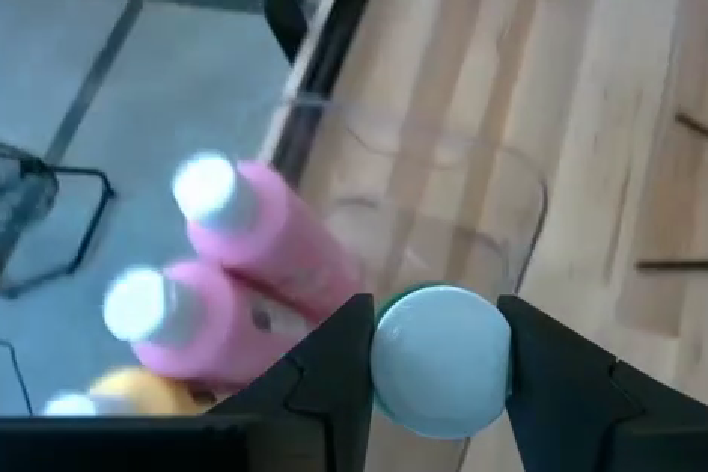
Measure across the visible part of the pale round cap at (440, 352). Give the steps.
True size ~ 2.8 cm
Edges: (440, 285), (440, 438)
Size in the image = 438 - 285 = 153 px
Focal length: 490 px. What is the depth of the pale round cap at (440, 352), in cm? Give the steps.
Distance = focal length * true size / size in the image = 490 * 2.8 / 153 = 9.0 cm
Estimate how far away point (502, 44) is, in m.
0.381
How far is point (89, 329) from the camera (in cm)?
132.6
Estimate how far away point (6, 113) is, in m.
1.681
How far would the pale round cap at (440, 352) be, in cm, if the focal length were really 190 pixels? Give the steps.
Distance = focal length * true size / size in the image = 190 * 2.8 / 153 = 3.5 cm
